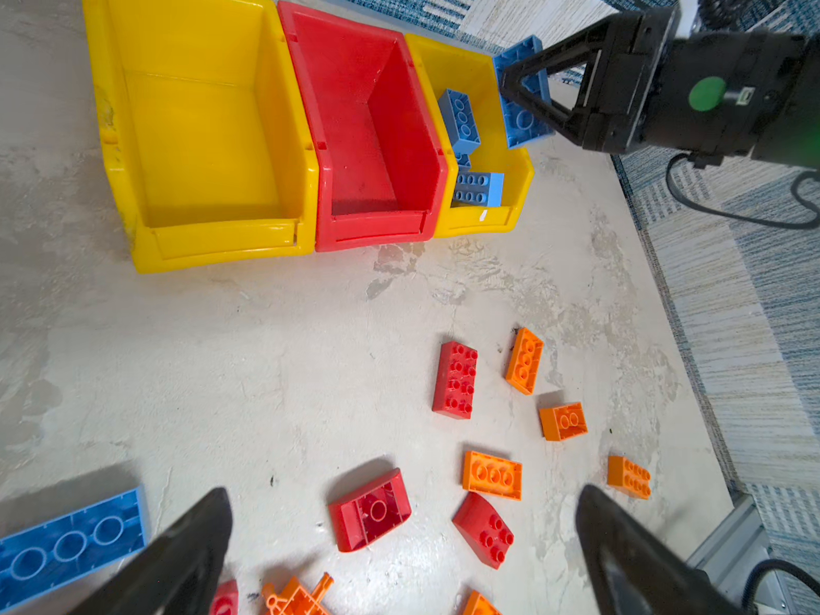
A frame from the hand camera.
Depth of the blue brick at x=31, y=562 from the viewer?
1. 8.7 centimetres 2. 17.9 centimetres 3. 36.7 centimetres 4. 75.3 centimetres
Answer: 2. 17.9 centimetres
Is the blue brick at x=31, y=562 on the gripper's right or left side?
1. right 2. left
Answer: 2. left
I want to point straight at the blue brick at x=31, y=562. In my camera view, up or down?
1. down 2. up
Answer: 1. down
